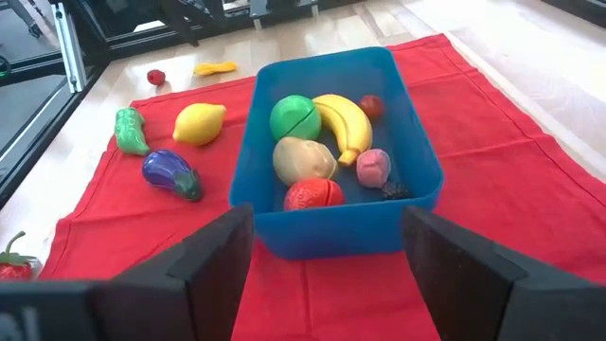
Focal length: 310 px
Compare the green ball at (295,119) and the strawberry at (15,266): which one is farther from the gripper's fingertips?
the strawberry
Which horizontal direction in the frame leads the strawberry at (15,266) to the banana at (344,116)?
right
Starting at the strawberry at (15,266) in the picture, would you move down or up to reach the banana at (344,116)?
up
